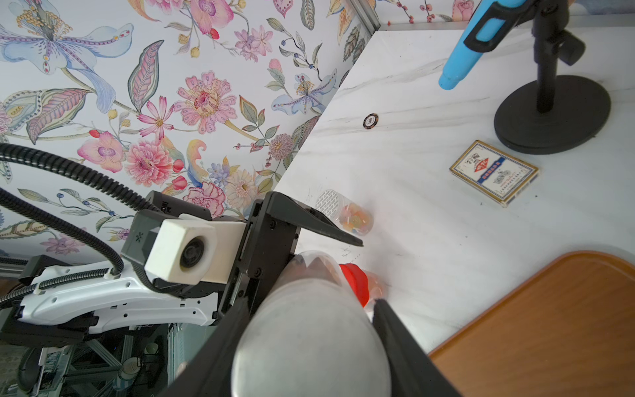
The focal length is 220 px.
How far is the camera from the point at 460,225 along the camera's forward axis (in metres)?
0.35

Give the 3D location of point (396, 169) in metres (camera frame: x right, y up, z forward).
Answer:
(0.180, 0.040, 0.462)

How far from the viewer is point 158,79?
532mm

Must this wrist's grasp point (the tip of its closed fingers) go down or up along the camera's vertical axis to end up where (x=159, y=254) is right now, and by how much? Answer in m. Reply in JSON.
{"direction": "up", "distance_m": 0.017}

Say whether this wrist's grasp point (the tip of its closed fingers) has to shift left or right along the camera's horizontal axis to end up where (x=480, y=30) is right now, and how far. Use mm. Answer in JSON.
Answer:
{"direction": "right", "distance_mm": 177}

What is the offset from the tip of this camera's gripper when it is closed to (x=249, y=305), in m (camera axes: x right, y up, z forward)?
(-0.050, -0.037, 0.086)

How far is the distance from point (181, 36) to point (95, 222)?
512mm

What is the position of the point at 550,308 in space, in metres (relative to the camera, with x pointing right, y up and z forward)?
(0.279, -0.129, 0.257)

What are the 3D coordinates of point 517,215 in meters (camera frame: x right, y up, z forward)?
(0.288, -0.033, 0.308)

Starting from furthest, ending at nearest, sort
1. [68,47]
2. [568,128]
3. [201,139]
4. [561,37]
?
1. [201,139]
2. [68,47]
3. [568,128]
4. [561,37]

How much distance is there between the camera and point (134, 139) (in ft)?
1.85

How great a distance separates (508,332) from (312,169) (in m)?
0.50

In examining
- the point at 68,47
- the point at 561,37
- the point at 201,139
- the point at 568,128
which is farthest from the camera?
the point at 201,139

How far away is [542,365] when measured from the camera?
9.75 inches

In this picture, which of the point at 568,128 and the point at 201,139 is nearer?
the point at 568,128

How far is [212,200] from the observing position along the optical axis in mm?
738

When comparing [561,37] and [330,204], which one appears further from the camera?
[330,204]

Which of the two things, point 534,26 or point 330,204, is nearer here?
point 534,26

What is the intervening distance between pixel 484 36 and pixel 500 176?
0.18 metres

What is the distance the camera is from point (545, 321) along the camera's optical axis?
0.26 m

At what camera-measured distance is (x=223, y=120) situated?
642 millimetres

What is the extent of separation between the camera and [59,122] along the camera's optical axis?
48.5cm

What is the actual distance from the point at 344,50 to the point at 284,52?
0.21 meters

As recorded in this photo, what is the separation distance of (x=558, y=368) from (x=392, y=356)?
0.32 metres

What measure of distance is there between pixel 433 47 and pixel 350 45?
0.30 metres

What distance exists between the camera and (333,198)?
1.281 feet

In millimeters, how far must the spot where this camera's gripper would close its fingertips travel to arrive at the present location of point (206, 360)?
44
